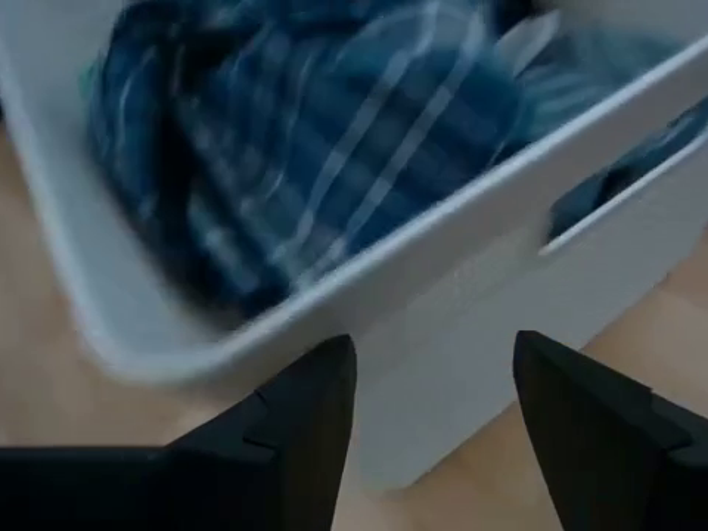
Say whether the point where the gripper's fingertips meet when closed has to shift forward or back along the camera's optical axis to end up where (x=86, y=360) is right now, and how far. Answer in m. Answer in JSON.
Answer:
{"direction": "forward", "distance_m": 0.286}

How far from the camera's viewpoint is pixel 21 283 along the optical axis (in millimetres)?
465

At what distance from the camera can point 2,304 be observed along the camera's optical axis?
0.455m

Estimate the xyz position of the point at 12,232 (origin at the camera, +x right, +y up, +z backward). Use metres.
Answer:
(-0.351, 0.034, -0.515)

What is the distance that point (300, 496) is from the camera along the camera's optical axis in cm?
6.6

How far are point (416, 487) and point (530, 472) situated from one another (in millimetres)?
67

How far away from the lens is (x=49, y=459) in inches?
1.42

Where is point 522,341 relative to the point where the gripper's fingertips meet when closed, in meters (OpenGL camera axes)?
(0.017, 0.003, 0.011)

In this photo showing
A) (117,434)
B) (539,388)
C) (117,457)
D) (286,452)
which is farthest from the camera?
(117,434)

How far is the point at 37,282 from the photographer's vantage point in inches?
18.17

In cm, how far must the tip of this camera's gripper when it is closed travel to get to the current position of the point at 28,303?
46.0

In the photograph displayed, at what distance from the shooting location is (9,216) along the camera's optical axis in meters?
0.531

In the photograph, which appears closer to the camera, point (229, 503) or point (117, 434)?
point (229, 503)

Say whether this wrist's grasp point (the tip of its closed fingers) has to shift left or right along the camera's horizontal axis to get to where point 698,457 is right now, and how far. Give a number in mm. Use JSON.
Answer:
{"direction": "right", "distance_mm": 21}

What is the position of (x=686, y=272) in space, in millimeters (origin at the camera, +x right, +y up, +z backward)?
(230, -5, -312)

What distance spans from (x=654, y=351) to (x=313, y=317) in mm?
274

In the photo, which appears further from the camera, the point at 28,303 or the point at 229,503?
the point at 28,303

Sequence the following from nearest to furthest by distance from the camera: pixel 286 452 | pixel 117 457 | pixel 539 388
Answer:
pixel 117 457 < pixel 286 452 < pixel 539 388

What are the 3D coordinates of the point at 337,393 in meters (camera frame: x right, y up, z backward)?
(-0.003, -0.023, -0.085)

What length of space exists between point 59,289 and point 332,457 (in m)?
0.448

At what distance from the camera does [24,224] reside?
51.7 cm

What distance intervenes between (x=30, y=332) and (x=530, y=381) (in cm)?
45.9

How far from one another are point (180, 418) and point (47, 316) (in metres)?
0.181

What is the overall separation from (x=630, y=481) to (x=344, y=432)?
51 millimetres

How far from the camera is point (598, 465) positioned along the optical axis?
68 mm

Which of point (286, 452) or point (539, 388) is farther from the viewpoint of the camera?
point (539, 388)

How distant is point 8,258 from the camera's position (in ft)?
1.610
